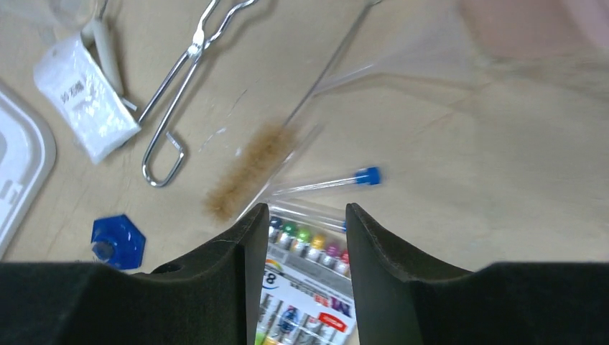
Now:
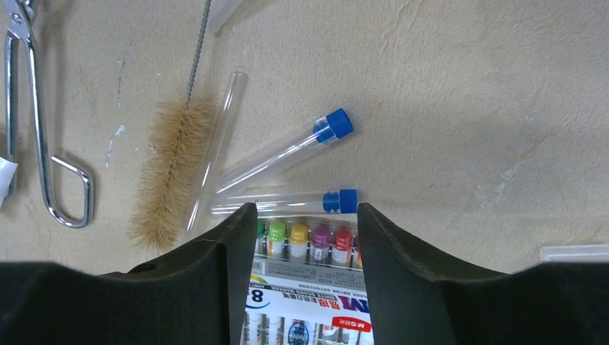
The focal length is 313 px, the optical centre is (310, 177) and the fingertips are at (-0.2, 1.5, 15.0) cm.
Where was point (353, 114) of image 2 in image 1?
[382, 173]
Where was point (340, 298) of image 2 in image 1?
[331, 298]
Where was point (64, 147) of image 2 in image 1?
[176, 128]
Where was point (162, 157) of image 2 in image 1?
[248, 158]
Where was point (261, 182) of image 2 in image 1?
[305, 197]
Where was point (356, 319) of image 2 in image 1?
[337, 319]
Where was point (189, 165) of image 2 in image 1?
[265, 170]
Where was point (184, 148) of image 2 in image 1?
[267, 157]
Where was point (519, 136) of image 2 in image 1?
[484, 220]
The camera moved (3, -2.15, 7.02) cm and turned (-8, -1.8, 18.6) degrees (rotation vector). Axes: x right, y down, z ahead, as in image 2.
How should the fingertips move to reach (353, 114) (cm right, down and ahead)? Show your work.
In image 1: (382, 173)
Lens distortion: small
Without the rotation = (382, 173) rotated by (8, 1.8, -18.6) degrees = (381, 104)
Disparity in x = 381 - 353 = 28 px
Pixels from centre = 381 - 310 = 71 px
Depth = (focal length · move right - pixels from centre · move ahead) / disparity = (313 · 3 - 71 · 7.02) / 28 = (939 - 498.42) / 28 = 440.58 / 28 = 15.7 cm
Right of the camera = (x - centre x) · depth / focal length = (353 - 310) · 15.7 / 313 = 2.2 cm
Down from the camera = (y - centre y) · depth / focal length = (114 - 177) · 15.7 / 313 = -3.2 cm
From the fingertips = (right, down, depth) - fingertips = (2.2, -3.2, 15.7) - (-0.2, 1.5, 15.0) = (2.4, -4.7, 0.7) cm
Is that point where the fingertips would close? no
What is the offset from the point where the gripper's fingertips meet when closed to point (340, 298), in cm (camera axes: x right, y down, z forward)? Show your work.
In image 1: (331, 298)
Lens distortion: small
Without the rotation = (331, 298) rotated by (8, 1.8, -18.6) degrees = (369, 237)
Disparity in y = 237 - 298 = -61 px
Pixels from centre = 237 - 177 = 60 px
Depth = (focal length · move down - pixels from centre · move ahead) / disparity = (313 · (-2.15) - 60 · 7.02) / (-61) = (-672.95 - 421.2) / (-61) = -1094.15 / (-61) = 17.9 cm
Right of the camera = (x - centre x) · depth / focal length = (340 - 310) · 17.9 / 313 = 1.7 cm
Down from the camera = (y - centre y) · depth / focal length = (298 - 177) · 17.9 / 313 = 6.9 cm
From the fingertips = (right, down, depth) - fingertips = (1.7, 6.9, 17.9) - (-0.2, 1.5, 15.0) = (1.9, 5.4, 2.9) cm
Is that point where the fingertips would close? no
